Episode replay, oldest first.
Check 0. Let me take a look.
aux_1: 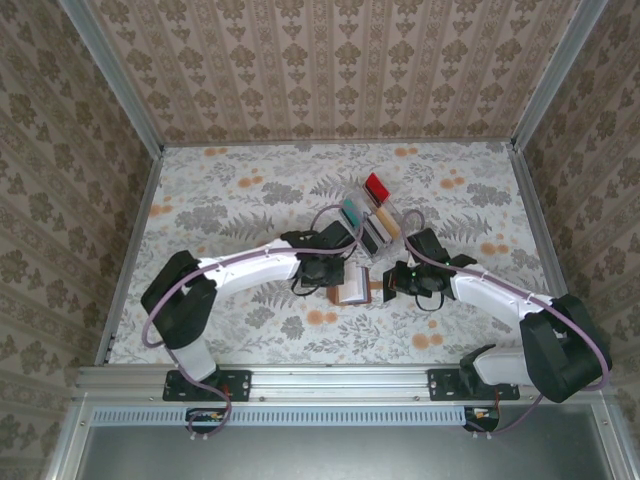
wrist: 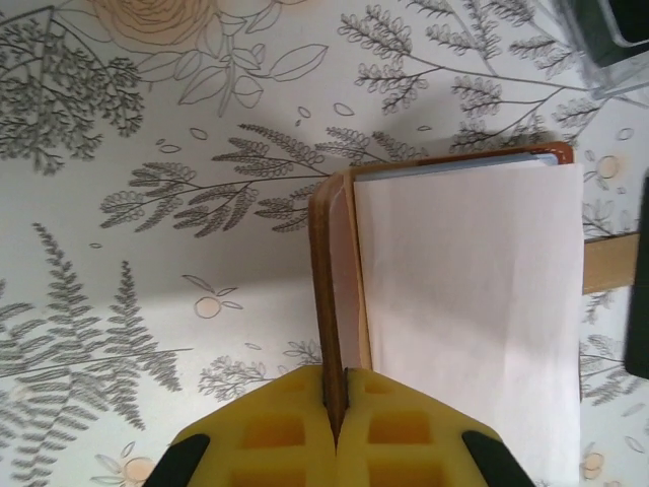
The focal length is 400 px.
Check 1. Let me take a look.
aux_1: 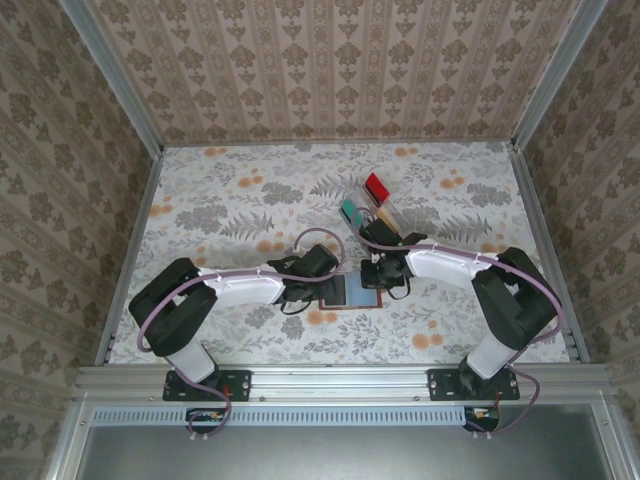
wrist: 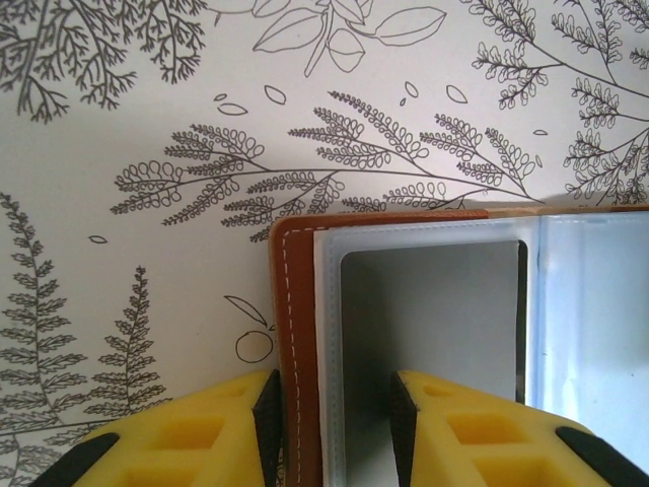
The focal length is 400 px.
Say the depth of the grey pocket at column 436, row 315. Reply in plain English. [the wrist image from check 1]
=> Relative to the camera, the grey pocket at column 436, row 315 sits at a depth of 96 millimeters.
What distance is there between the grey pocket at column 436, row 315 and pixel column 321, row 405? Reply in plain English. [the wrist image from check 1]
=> Straight-line distance, the grey pocket at column 436, row 315 to pixel column 321, row 405: 34 millimeters.
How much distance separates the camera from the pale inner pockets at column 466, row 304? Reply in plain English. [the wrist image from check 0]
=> Along the camera's viewing axis, the pale inner pockets at column 466, row 304 is 128 millimeters out.
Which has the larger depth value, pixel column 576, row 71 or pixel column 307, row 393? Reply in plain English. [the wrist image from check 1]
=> Out of pixel column 576, row 71 and pixel column 307, row 393, the one further from the camera is pixel column 576, row 71.
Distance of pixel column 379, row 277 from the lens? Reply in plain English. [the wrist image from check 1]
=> The camera sees pixel column 379, row 277 at a depth of 90 millimeters.
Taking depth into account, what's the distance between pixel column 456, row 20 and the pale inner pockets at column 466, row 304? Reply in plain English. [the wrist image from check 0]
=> A straight line from pixel column 456, row 20 to the pale inner pockets at column 466, row 304 would be 96 millimeters long.
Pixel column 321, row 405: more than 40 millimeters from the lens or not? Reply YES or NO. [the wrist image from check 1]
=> YES.
